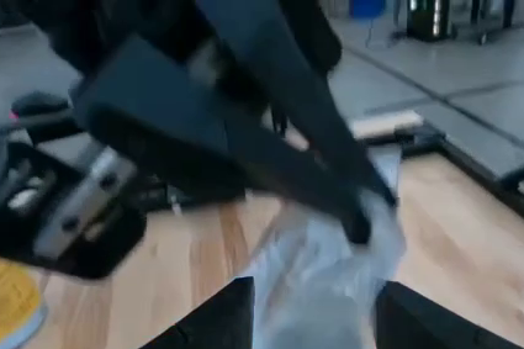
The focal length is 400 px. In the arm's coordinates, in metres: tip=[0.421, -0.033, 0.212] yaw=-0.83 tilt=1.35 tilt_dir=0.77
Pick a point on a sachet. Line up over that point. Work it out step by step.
Sachet: pixel (315, 302)
Spot straight below the gripper: (313, 291)
Offset right in the picture ≈ -0.001 m
Offset up in the picture ≈ -0.004 m
Picture right, in the arm's axes = (cos(yaw), sin(yaw)) = (cos(-0.83), sin(-0.83)) = (0.675, -0.738)
Picture up, in the arm's axes = (-sin(yaw), cos(yaw)) = (0.738, 0.675)
Move = offset right × picture right + offset up × picture up = -0.001 × (0.675, -0.738) + (-0.004) × (0.738, 0.675) = (-0.004, -0.002) m
New position = tip + move = (0.421, -0.033) + (-0.004, -0.002) = (0.417, -0.035) m
Length of the move = √((-0.004)² + (-0.002)²) = 0.004 m
Lined up already (within 0.02 m)? 0.004 < 0.02, so yes
